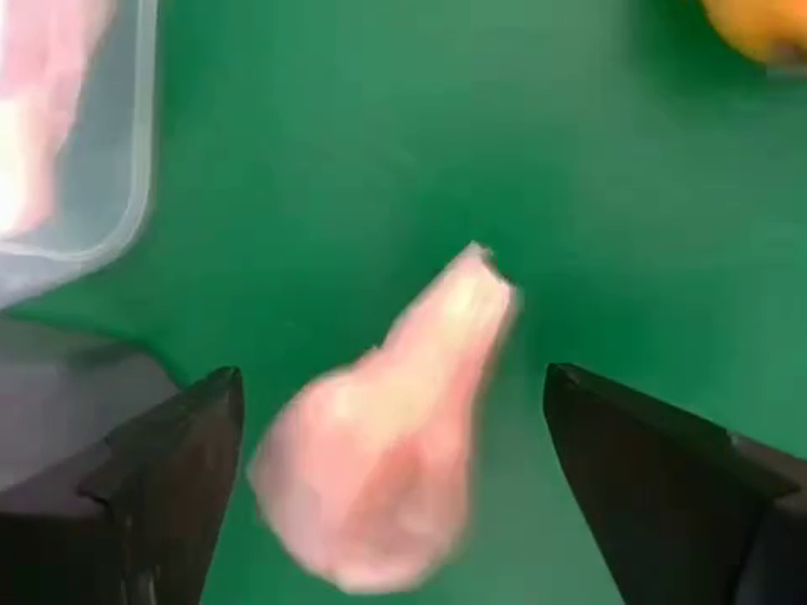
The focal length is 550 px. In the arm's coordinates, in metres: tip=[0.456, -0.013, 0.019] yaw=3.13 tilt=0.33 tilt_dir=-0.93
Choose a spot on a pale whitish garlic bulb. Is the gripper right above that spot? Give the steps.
Pale whitish garlic bulb: at (379, 437)
Spot straight below the gripper: (387, 395)
Offset right in the picture ≈ 0.000 m
Offset up in the picture ≈ -0.004 m
Picture right, in the arm's axes = (cos(yaw), sin(yaw)) = (cos(3.13), sin(3.13)) = (-1.000, 0.012)
Picture up, in the arm's axes = (-sin(yaw), cos(yaw)) = (-0.012, -1.000)
Move = offset right × picture right + offset up × picture up = 0.000 × (-1.000, 0.012) + (-0.004) × (-0.012, -1.000) = (0.000, 0.004) m
Goal = tip + move = (0.456, -0.013) + (0.000, 0.004) = (0.456, -0.009) m
Length of the move = √(0.000² + 0.004²) = 0.004 m
Lined up (within 0.02 m)? 0.004 < 0.02, so yes
